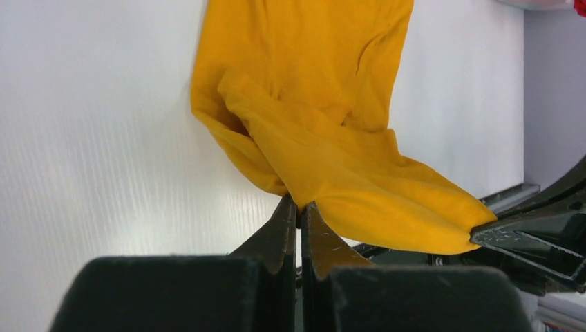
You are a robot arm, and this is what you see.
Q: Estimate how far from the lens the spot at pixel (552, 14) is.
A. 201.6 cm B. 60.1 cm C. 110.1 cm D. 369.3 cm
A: B
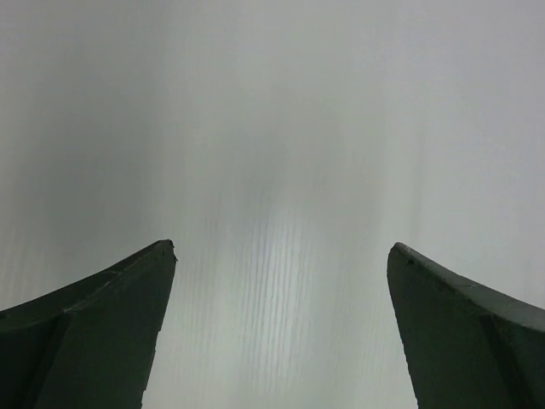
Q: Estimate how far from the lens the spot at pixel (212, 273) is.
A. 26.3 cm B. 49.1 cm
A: A
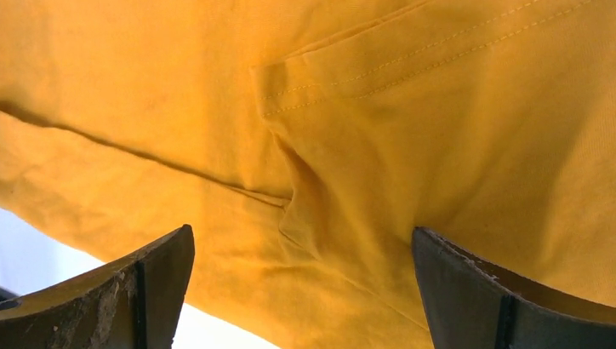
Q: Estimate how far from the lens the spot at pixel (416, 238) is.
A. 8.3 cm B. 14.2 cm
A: B
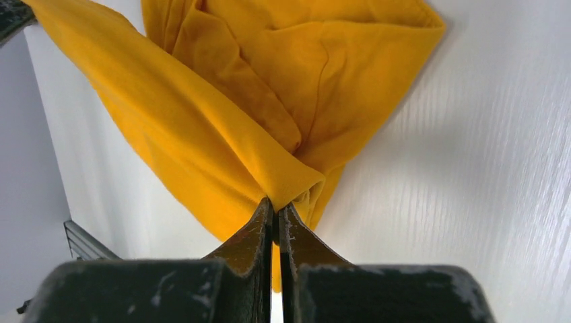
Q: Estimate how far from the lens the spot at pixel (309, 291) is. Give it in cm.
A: 3.2 cm
